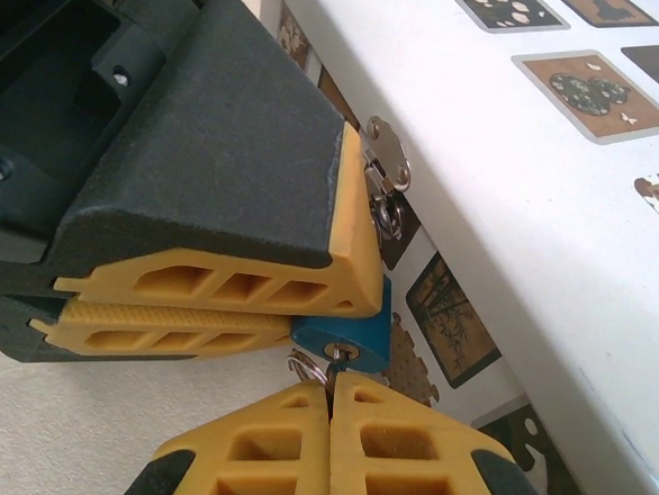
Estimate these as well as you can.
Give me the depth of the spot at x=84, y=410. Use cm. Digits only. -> 12.8
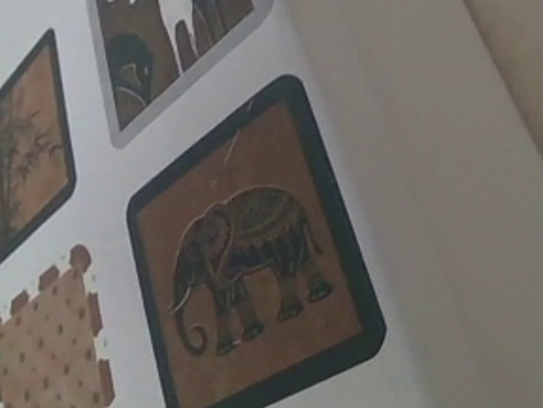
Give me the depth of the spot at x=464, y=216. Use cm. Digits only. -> 10.6
